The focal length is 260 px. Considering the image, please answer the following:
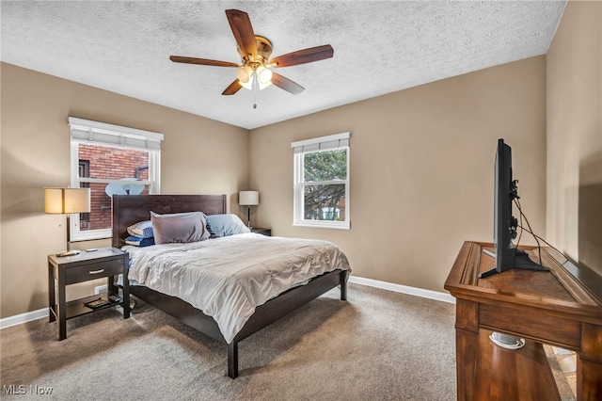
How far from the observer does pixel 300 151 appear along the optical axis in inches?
173

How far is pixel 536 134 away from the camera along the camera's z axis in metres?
2.62

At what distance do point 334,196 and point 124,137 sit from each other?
3056 millimetres

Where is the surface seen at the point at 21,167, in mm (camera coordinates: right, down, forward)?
(-2882, -344, 2684)

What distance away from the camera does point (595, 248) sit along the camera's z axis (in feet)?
4.73

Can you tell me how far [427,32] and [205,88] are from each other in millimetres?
2507

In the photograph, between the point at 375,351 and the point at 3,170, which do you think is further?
the point at 3,170

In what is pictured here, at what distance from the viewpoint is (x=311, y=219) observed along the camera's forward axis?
4453mm

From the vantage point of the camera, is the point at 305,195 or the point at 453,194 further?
the point at 305,195

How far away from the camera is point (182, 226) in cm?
332

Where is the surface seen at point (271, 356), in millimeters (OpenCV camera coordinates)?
(-235, 1232, 2062)

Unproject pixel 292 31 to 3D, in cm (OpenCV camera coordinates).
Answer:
(-7, -139, 215)

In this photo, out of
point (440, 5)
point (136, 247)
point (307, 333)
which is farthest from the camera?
point (136, 247)

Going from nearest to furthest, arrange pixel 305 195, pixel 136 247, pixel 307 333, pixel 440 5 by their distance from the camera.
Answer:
pixel 440 5 < pixel 307 333 < pixel 136 247 < pixel 305 195

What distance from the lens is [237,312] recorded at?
5.96 feet

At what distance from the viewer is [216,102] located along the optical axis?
12.2 ft

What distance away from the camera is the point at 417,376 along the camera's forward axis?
1.83m

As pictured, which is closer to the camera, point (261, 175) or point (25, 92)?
point (25, 92)

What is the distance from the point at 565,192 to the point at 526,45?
1.44 m

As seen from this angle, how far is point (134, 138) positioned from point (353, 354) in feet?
12.1

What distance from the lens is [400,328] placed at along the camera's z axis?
8.14 feet

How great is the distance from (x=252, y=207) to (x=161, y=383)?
11.6ft

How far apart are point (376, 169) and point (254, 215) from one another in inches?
101
